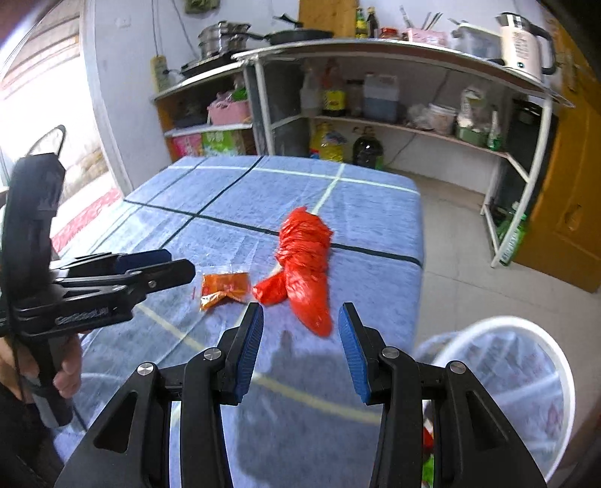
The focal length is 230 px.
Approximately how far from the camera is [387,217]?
27.3 cm

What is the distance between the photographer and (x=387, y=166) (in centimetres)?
109.5

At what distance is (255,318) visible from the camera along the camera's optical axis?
0.107 metres

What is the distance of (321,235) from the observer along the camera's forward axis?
0.197 metres

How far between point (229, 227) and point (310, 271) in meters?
0.155

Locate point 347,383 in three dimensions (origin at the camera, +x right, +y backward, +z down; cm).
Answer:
(3.4, -14.2, 9.2)

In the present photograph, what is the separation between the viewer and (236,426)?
12.2cm

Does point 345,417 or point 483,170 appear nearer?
point 345,417

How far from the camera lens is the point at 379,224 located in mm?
262

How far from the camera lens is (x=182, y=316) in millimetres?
193

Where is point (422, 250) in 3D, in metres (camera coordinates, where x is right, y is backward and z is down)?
(0.136, -0.230, -0.002)

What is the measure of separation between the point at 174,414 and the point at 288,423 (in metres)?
0.089

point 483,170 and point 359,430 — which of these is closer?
point 359,430

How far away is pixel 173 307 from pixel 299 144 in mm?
1070

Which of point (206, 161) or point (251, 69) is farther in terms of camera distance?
point (251, 69)

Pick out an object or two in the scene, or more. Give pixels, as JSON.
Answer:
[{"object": "white trash bin", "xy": [526, 379]}]

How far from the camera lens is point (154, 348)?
168 mm

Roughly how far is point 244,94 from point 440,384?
38.65 inches
